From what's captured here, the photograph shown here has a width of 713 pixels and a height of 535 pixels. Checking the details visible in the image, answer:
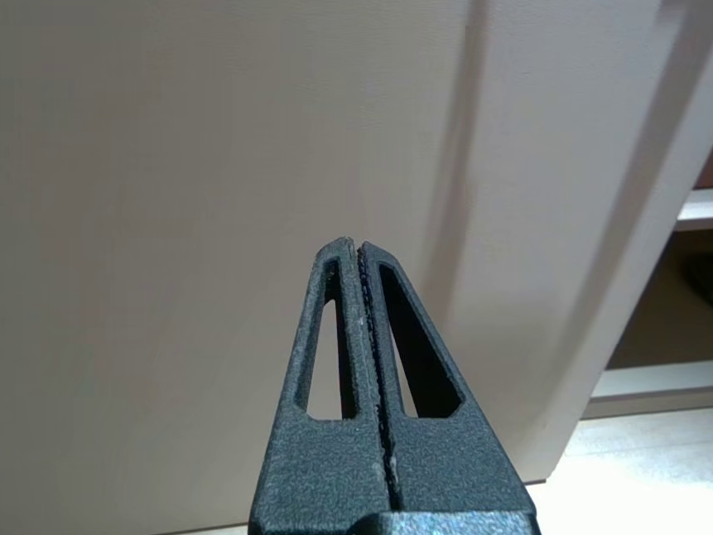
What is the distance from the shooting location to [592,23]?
0.40 meters

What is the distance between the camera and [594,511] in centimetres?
82.8

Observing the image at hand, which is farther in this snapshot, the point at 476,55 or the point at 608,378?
the point at 608,378

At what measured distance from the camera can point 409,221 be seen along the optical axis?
0.48m

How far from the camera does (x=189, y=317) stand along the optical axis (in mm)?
510

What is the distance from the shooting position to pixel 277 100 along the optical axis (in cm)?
39.3

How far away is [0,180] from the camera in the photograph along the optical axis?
389 millimetres

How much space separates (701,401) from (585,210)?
65.1 cm

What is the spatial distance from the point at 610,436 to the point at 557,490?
15.0 cm

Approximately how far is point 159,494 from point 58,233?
17.28 inches

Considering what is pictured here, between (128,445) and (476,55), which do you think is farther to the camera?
(128,445)

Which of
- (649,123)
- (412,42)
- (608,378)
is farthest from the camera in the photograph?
(608,378)

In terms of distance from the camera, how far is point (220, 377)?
1.877ft

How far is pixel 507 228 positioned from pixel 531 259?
0.05 meters

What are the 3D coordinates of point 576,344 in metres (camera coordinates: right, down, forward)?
(0.252, 0.089, 0.645)

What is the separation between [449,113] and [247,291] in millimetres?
235

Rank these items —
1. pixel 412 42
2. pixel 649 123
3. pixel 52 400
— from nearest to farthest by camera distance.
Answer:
pixel 412 42 < pixel 649 123 < pixel 52 400

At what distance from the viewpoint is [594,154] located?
47.8 centimetres

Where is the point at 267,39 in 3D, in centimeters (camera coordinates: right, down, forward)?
(-6.1, -15.5, 36.6)

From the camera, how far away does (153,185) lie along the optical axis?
0.42m

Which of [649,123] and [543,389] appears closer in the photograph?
[649,123]

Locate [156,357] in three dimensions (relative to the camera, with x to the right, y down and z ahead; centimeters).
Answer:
(-20.4, 9.2, 53.5)

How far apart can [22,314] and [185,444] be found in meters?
0.26
